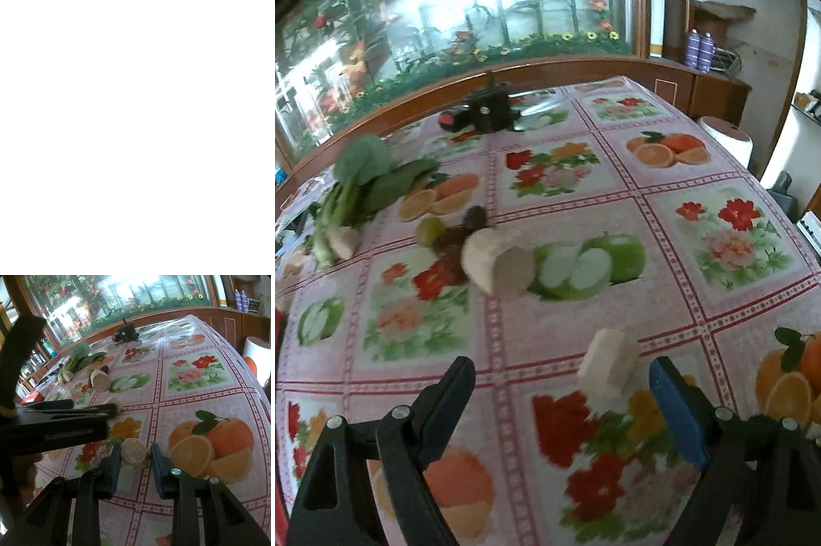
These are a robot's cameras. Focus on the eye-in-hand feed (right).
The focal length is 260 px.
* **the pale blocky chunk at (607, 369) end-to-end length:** 3 centimetres
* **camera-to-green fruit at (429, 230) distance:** 17 centimetres
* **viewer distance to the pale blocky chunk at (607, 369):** 11 centimetres
